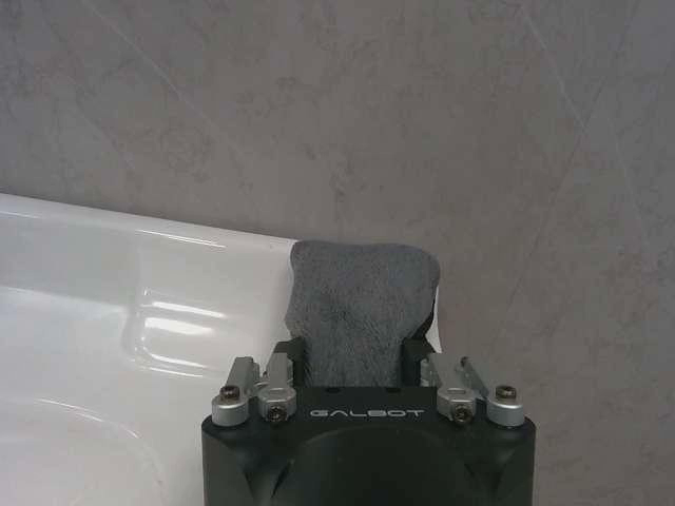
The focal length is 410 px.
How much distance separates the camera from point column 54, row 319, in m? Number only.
0.296

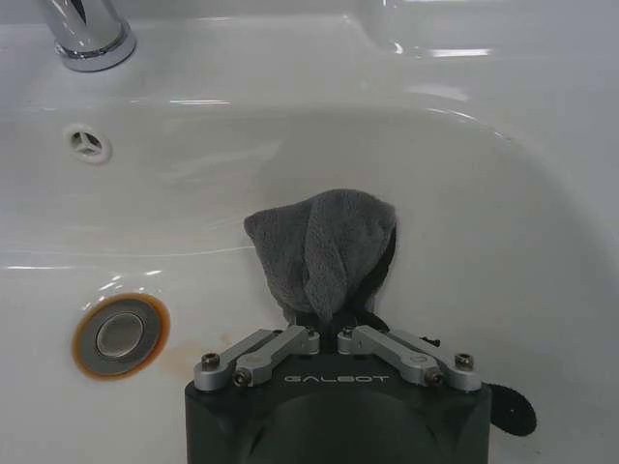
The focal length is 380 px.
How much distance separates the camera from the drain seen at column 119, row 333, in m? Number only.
0.274

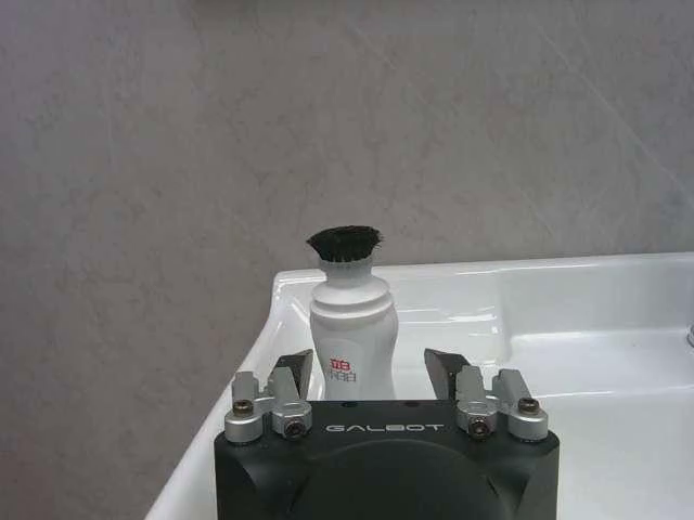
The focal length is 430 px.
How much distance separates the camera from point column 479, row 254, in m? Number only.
0.415

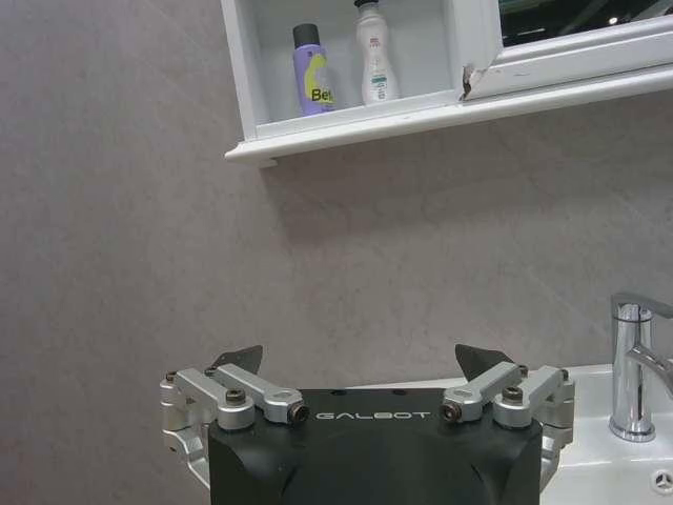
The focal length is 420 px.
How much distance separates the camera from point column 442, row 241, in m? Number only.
0.612

